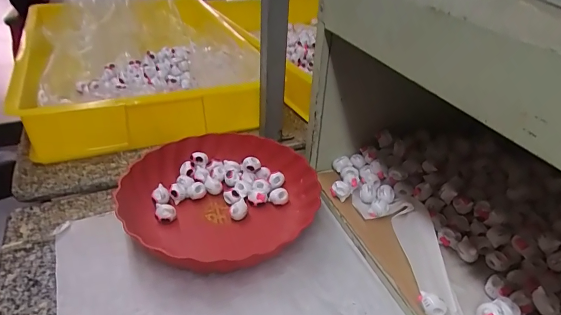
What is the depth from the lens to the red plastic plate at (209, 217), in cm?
50.9
